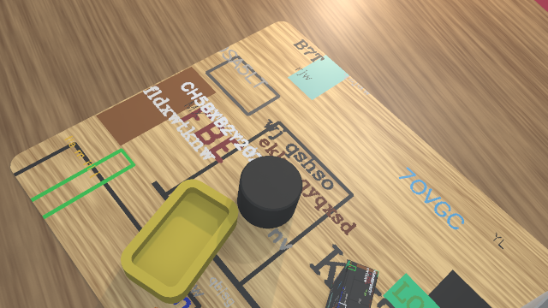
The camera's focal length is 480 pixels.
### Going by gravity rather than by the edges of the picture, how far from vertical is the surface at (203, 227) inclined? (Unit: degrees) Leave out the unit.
90

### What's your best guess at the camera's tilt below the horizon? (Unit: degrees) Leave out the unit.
56

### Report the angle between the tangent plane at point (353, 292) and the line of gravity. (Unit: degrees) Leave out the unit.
90

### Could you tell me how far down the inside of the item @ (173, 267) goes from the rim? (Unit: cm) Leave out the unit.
1.0

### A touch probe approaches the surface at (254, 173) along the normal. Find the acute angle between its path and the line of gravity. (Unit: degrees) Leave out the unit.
0

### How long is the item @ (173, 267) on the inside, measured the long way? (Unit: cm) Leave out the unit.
8.0

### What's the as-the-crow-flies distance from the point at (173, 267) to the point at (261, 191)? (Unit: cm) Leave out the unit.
9.2

